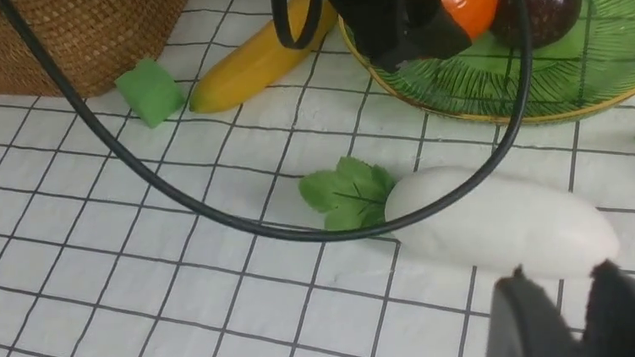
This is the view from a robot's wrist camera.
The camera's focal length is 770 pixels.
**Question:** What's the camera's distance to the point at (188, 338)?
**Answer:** Around 48.5 cm.

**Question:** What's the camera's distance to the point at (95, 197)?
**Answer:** Around 56.9 cm.

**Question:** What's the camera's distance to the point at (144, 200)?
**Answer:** Around 55.6 cm.

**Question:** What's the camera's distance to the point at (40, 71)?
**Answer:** Around 60.9 cm.

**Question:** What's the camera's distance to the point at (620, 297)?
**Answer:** Around 10.5 cm.

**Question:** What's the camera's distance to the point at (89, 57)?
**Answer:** Around 58.8 cm.

